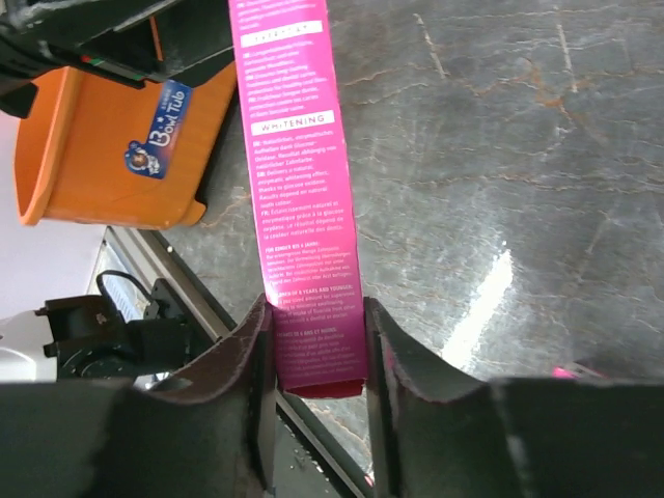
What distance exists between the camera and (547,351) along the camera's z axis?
0.24 m

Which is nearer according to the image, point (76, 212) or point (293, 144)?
point (293, 144)

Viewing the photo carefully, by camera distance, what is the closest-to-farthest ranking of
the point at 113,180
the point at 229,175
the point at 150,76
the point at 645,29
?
1. the point at 150,76
2. the point at 645,29
3. the point at 113,180
4. the point at 229,175

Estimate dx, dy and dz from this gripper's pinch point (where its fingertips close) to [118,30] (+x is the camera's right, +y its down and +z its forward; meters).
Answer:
(-0.079, -0.105, 0.005)

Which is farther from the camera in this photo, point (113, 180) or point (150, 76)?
point (113, 180)

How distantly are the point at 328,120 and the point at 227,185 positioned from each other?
0.36m

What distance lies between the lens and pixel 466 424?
0.04 meters

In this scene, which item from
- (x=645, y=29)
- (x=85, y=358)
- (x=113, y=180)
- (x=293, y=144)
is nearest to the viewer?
(x=293, y=144)

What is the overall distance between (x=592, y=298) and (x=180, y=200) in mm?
397

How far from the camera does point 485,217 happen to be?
27.1cm

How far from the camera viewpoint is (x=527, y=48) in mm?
261

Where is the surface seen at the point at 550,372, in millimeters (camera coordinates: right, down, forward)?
(130, 73, 238)

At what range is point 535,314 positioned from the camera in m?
0.24

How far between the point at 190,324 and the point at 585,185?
0.41 metres

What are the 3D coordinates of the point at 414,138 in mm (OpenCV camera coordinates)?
(65, -85, 310)

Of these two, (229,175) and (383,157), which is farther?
(229,175)

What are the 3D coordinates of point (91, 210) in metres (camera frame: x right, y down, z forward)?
(-0.235, -0.039, 0.397)

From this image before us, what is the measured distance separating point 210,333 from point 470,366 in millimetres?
295

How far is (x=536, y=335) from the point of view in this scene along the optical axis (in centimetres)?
24.4

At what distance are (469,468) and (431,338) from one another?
0.844 ft

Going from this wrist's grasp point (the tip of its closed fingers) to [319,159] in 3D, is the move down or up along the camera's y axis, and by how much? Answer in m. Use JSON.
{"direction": "up", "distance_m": 0.049}

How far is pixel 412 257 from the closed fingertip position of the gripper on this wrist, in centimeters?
16.8

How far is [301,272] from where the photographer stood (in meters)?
0.13

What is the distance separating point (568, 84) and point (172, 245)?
0.47 metres

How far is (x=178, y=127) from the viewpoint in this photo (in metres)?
0.41

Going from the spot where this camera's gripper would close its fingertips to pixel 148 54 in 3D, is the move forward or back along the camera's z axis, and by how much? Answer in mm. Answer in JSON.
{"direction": "forward", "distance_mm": 41}

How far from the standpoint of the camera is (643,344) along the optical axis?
0.21 metres
